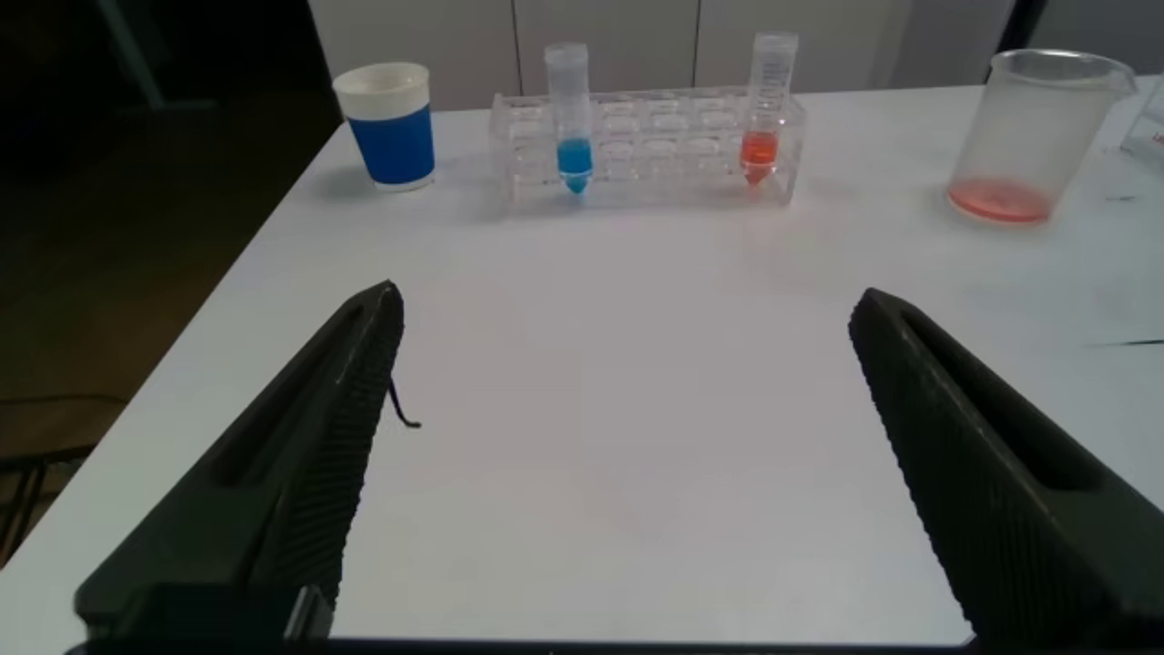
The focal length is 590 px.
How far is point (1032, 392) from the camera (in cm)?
31.8
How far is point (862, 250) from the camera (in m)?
0.423
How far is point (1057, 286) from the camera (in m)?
0.383
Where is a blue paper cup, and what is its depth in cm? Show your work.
Location: (382, 90)
Edges: (380, 65), (388, 190)
Size in pixels = √((388 - 380)² + (190 - 65)²) = 125 px
Physical size ≈ 10.7 cm
Distance from the camera = focal length × physical size / size in pixels = 590 × 10.7 / 125 = 50.5 cm
